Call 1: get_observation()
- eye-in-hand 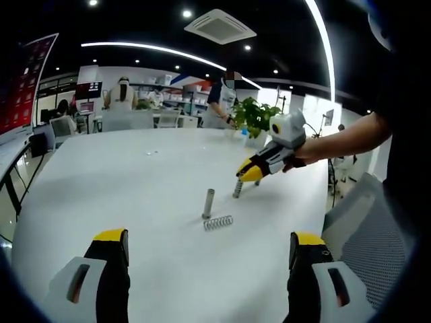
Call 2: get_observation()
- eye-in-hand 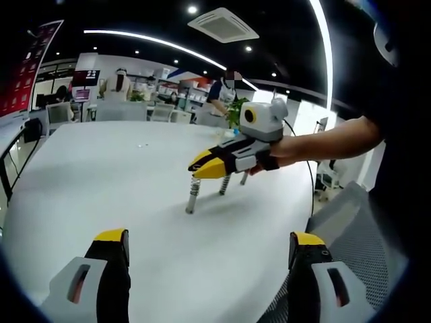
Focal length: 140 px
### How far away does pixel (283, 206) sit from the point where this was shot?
From the viewpoint of this photo, pixel (283, 206) is 0.34 m away.

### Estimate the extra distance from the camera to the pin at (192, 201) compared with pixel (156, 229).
Seen from the camera, the pin at (192, 201) lies further off than pixel (156, 229) by about 0.05 m.

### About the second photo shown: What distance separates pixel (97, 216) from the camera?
The z-distance from the camera to pixel (97, 216) is 0.16 m.

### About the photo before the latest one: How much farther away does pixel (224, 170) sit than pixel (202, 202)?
The difference in camera distance, pixel (224, 170) minus pixel (202, 202), is 0.19 m.

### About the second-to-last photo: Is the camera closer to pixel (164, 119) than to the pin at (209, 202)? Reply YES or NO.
NO.

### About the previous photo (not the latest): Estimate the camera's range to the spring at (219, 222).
The camera's distance to the spring at (219, 222) comes out to 0.23 m.

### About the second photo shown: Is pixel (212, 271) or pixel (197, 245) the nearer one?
Between pixel (212, 271) and pixel (197, 245), the one closer to the camera is pixel (212, 271).

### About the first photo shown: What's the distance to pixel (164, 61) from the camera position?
Judging by eye, pixel (164, 61) is 3.82 m from the camera.

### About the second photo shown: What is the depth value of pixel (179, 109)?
The range from the camera to pixel (179, 109) is 4.04 m.

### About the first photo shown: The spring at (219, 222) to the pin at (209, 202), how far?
A straight line from the spring at (219, 222) to the pin at (209, 202) would be 0.04 m long.

